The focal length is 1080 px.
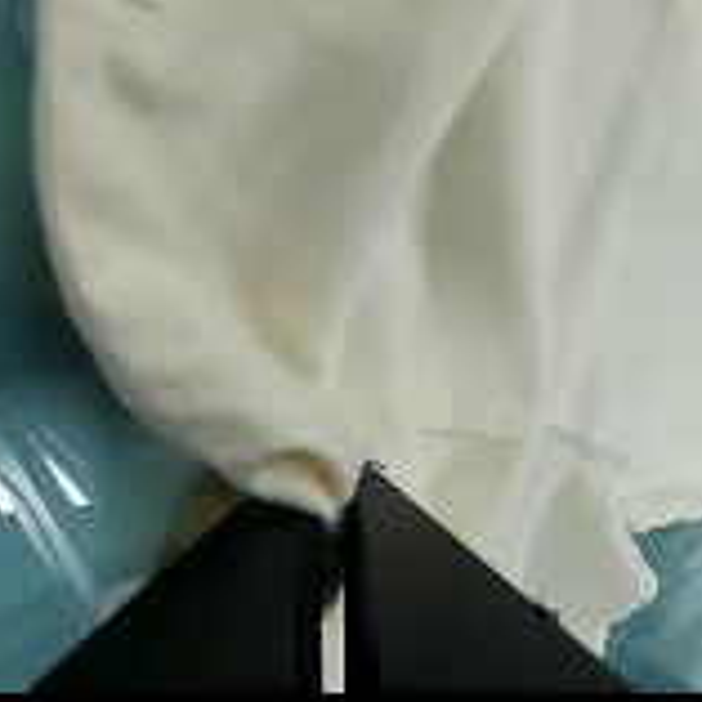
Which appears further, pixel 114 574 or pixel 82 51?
pixel 114 574

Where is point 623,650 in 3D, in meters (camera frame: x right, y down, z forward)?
(0.110, 0.121, 0.437)

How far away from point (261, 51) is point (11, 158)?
0.037 meters

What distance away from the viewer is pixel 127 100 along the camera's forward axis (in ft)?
0.441

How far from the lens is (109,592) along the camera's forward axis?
18.5cm

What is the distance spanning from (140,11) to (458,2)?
5.0 centimetres

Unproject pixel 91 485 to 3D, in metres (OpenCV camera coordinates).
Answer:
(-0.041, 0.021, 0.168)

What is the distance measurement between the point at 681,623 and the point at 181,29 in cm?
42.0

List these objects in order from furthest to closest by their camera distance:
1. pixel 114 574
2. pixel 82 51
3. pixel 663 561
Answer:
pixel 663 561, pixel 114 574, pixel 82 51

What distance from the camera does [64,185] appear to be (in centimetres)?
13.2

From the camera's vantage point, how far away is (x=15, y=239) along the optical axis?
13.6 centimetres

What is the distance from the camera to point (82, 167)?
0.133 m

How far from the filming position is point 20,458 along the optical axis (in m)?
0.156

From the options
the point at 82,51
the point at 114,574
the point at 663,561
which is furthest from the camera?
the point at 663,561

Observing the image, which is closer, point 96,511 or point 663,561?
point 96,511

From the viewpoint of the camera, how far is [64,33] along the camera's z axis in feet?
0.412

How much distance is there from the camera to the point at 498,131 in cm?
18.0

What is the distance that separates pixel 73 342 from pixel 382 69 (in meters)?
0.059

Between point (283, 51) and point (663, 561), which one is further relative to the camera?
point (663, 561)

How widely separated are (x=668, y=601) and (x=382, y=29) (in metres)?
0.353

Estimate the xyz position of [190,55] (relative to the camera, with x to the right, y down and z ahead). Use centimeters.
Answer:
(-2.1, -3.8, 13.8)

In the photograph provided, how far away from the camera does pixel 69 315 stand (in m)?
0.145
